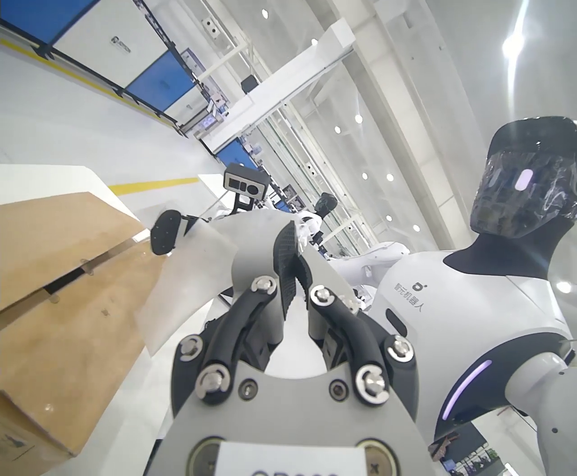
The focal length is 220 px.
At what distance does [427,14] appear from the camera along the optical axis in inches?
108.31

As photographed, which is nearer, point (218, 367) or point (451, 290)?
point (218, 367)

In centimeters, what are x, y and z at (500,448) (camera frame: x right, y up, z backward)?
(330.7, -339.3, -289.9)

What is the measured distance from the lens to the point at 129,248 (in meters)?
0.33

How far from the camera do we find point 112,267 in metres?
0.28

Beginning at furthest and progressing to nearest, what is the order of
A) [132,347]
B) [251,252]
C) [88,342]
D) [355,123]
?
[355,123] > [132,347] > [88,342] > [251,252]

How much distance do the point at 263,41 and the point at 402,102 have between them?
10.737ft

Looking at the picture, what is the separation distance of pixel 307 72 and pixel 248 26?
1.79 metres

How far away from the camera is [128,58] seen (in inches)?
96.86

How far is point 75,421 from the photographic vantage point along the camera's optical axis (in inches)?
6.44

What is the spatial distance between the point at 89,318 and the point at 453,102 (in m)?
4.83

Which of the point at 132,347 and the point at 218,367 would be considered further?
the point at 132,347

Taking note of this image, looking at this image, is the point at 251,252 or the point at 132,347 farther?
the point at 132,347

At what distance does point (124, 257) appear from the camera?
0.31 metres

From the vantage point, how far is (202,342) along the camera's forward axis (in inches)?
2.88

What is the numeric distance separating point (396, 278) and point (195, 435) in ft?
1.50

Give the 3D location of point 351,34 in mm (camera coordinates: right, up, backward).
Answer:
(927, 3309, -3317)

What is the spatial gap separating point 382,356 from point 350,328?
13mm

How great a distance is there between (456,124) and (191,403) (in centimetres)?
489.3

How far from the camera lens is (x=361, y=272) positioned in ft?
2.02

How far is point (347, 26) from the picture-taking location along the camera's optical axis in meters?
3.27

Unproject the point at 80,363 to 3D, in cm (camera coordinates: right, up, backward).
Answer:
(-20.6, -12.1, -19.1)

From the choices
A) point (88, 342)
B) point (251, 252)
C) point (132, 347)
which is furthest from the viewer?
point (132, 347)
